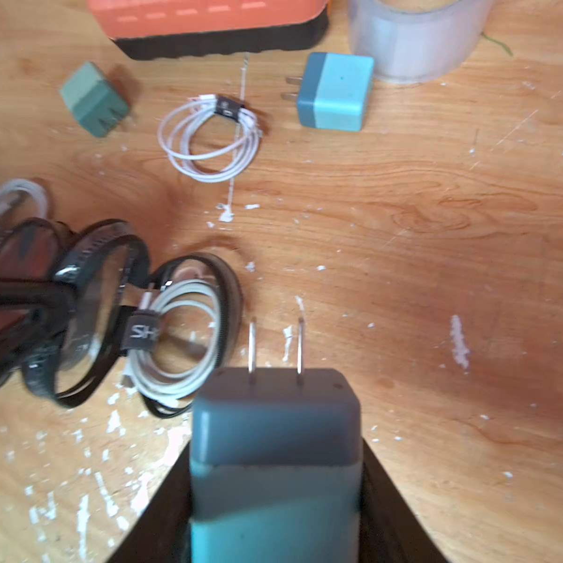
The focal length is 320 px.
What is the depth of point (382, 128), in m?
0.23
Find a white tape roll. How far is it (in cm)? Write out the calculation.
Location: (417, 45)
Edge pixels: (350, 41), (477, 41)
Span in pixels = 477 - 350 = 127 px
True span ≈ 8.5 cm
Depth = focal length * true span / span in pixels = 320 * 8.5 / 127 = 21.4 cm
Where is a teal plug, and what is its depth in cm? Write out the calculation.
Location: (98, 108)
Edge pixels: (75, 118), (110, 85)
Span in pixels = sqrt((110 - 75)^2 + (118 - 85)^2) = 48 px
True span ≈ 4.0 cm
Depth = focal length * true span / span in pixels = 320 * 4.0 / 48 = 26.7 cm
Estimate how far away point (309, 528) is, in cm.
7.1
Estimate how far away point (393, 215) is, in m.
0.21
